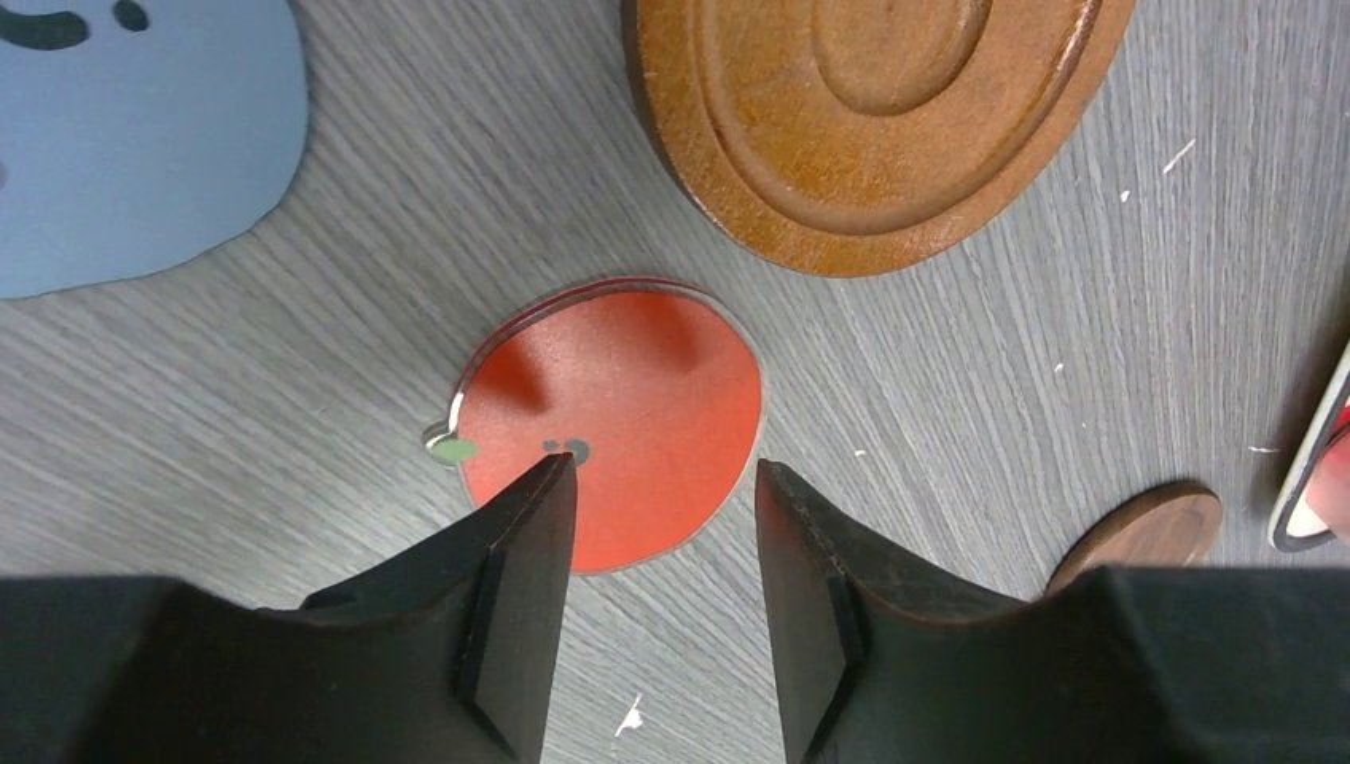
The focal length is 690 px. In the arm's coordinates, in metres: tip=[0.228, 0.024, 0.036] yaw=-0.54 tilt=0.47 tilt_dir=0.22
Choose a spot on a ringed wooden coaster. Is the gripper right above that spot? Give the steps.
Ringed wooden coaster: at (860, 120)
Going straight down, the gripper lands at: (628, 412)
Offset right in the picture ≈ 0.049 m
Offset up in the picture ≈ 0.066 m
Picture right, in the arm's axes = (cos(yaw), sin(yaw)) = (cos(-0.54), sin(-0.54)) = (0.858, -0.514)
Picture up, in the arm's axes = (-sin(yaw), cos(yaw)) = (0.514, 0.858)
Move = offset right * picture right + offset up * picture up = 0.049 * (0.858, -0.514) + 0.066 * (0.514, 0.858) = (0.076, 0.031) m
New position = tip + move = (0.228, 0.024) + (0.076, 0.031) = (0.304, 0.055) m
Distance to move = sqrt(0.076^2 + 0.031^2) = 0.082 m
Lined up (within 0.02 m)? 0.082 >= 0.02, so no
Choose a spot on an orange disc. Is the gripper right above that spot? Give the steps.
Orange disc: at (612, 378)
Going straight down, the gripper lands at: (628, 412)
Offset right in the picture ≈ -0.004 m
Offset up in the picture ≈ 0.010 m
Picture right, in the arm's axes = (cos(yaw), sin(yaw)) = (cos(-0.54), sin(-0.54)) = (0.858, -0.514)
Picture up, in the arm's axes = (-sin(yaw), cos(yaw)) = (0.514, 0.858)
Move = offset right * picture right + offset up * picture up = -0.004 * (0.858, -0.514) + 0.010 * (0.514, 0.858) = (0.002, 0.011) m
New position = tip + move = (0.228, 0.024) + (0.002, 0.011) = (0.230, 0.035) m
Distance to move = sqrt(0.002^2 + 0.011^2) = 0.011 m
Lined up (within 0.02 m)? 0.011 < 0.02, so yes
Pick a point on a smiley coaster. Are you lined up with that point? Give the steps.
Smiley coaster: at (152, 94)
Going straight down, the gripper lands at: (628, 412)
Offset right in the picture ≈ -0.075 m
Offset up in the picture ≈ 0.076 m
Picture right, in the arm's axes = (cos(yaw), sin(yaw)) = (cos(-0.54), sin(-0.54)) = (0.858, -0.514)
Picture up, in the arm's axes = (-sin(yaw), cos(yaw)) = (0.514, 0.858)
Move = offset right * picture right + offset up * picture up = -0.075 * (0.858, -0.514) + 0.076 * (0.514, 0.858) = (-0.025, 0.104) m
New position = tip + move = (0.228, 0.024) + (-0.025, 0.104) = (0.203, 0.128) m
Distance to move = sqrt((-0.025)^2 + 0.104^2) = 0.107 m
Lined up (within 0.02 m)? 0.107 >= 0.02, so no
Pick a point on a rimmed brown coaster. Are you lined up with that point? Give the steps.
Rimmed brown coaster: at (1159, 532)
Going straight down, the gripper lands at: (628, 412)
Offset right in the picture ≈ 0.231 m
Offset up in the picture ≈ -0.113 m
Picture right, in the arm's axes = (cos(yaw), sin(yaw)) = (cos(-0.54), sin(-0.54)) = (0.858, -0.514)
Picture up, in the arm's axes = (-sin(yaw), cos(yaw)) = (0.514, 0.858)
Move = offset right * picture right + offset up * picture up = 0.231 * (0.858, -0.514) + (-0.113) * (0.514, 0.858) = (0.140, -0.216) m
New position = tip + move = (0.228, 0.024) + (0.140, -0.216) = (0.368, -0.192) m
Distance to move = sqrt(0.140^2 + (-0.216)^2) = 0.257 m
Lined up (within 0.02 m)? 0.257 >= 0.02, so no
